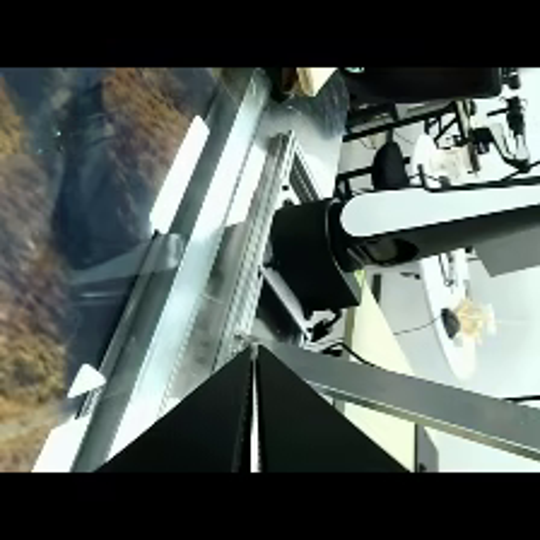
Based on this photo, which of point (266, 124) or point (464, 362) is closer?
point (266, 124)

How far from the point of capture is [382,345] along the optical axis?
3.091ft

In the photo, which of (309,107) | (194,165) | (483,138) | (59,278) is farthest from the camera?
(483,138)

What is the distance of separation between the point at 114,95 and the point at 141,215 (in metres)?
0.110

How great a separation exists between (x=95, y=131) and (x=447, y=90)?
1233 millimetres

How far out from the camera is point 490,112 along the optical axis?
282.9 cm

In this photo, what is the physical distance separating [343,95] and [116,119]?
26.26 inches

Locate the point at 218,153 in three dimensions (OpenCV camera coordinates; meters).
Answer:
(-0.038, -0.142, 0.649)

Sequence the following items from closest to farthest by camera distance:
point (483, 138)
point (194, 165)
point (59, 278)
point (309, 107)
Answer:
1. point (59, 278)
2. point (194, 165)
3. point (309, 107)
4. point (483, 138)

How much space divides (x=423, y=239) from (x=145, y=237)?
0.281 m

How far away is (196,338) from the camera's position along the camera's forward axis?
0.553 meters

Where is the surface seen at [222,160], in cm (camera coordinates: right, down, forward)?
(-3.2, -13.3, 64.5)

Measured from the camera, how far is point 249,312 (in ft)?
2.001

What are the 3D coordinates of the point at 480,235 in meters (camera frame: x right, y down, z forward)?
(0.228, -0.044, 0.577)

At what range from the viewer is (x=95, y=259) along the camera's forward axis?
47.2 centimetres

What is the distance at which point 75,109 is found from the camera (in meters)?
0.474

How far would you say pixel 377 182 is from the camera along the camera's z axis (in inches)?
95.98

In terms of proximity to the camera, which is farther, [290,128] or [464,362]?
[464,362]

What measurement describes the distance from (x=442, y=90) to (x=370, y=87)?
191mm

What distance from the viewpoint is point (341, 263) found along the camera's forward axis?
2.178 feet

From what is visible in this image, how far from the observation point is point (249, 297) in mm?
618

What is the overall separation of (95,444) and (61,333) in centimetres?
8.8
